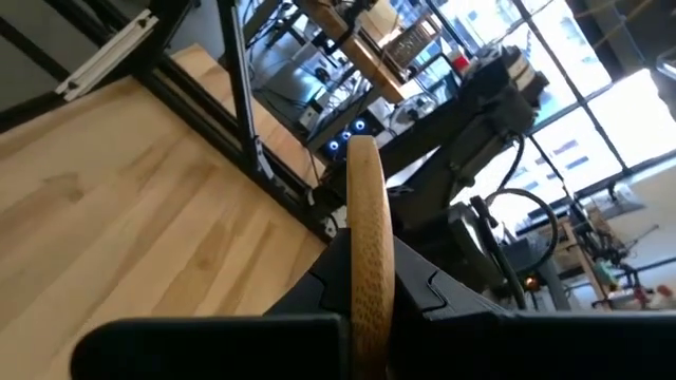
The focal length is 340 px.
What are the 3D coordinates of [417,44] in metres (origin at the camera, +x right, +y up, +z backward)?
(0.374, 0.654, -1.573)

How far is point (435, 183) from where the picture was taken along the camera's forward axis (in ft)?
1.105

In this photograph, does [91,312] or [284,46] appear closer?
[91,312]

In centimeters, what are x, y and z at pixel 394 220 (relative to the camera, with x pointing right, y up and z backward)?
(5.3, -3.0, -31.5)

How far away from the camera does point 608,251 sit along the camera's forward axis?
11.265 feet

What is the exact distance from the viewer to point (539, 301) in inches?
131.12

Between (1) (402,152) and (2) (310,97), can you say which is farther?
(2) (310,97)

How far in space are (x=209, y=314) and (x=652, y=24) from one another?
4.901 m

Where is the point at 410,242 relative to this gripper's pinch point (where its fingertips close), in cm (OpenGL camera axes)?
(4.6, -2.4, -15.4)

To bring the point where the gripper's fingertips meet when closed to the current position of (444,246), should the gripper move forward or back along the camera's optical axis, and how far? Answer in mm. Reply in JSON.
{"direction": "forward", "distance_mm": 133}

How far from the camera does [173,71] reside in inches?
21.51

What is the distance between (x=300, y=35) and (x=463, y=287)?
2.858 meters

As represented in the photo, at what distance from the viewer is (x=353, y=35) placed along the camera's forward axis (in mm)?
1360

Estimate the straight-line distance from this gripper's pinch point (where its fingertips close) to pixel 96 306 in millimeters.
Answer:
350

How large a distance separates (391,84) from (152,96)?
3.631ft

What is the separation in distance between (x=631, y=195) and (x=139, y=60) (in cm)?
469.9

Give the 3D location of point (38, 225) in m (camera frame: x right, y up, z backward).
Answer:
(-0.293, -0.038, -0.335)

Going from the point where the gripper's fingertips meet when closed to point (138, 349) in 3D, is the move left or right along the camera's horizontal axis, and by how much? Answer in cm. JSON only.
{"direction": "left", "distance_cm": 3.0}

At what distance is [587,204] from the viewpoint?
387.3 centimetres

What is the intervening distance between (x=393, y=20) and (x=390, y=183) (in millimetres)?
1358

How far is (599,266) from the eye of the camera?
10.588ft

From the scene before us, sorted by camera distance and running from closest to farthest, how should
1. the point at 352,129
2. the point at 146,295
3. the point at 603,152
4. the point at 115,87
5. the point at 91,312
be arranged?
the point at 91,312 < the point at 146,295 < the point at 115,87 < the point at 352,129 < the point at 603,152

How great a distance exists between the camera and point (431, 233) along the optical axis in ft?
0.821

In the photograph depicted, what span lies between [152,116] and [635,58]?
4840 millimetres

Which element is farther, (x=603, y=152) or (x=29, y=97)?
(x=603, y=152)

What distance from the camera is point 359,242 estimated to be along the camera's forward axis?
0.251ft

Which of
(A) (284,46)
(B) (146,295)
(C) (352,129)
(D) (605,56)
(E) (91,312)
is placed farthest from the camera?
(D) (605,56)
